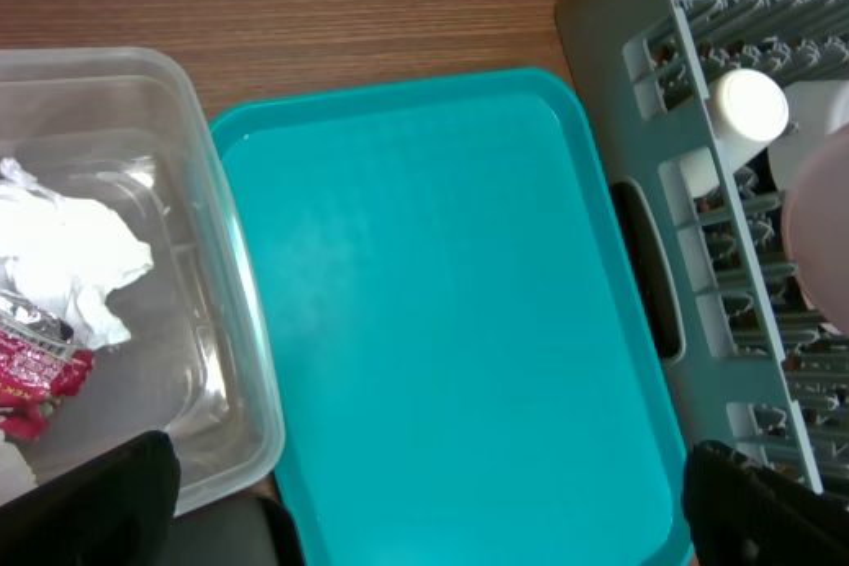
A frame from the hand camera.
(1) How far forward until the jaws are level with the red wrapper near [0, 372] in centimetres?
Solution: 11.7 cm
(2) In which direction and by how much should the end effector translate sideways to align with the red wrapper near [0, 372] in centimetres?
Solution: left: 19.0 cm
